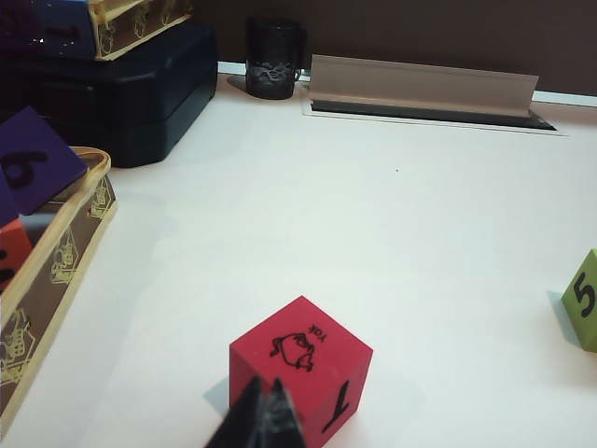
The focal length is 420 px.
[INFO] forward distance from the gripper tips along the approach axis to the red block @ (299, 345): 0.085 m
[INFO] the green block @ (579, 299) depth from viewpoint: 0.303 m
[INFO] side shift to align with the red block @ (299, 345): right: 0.005 m
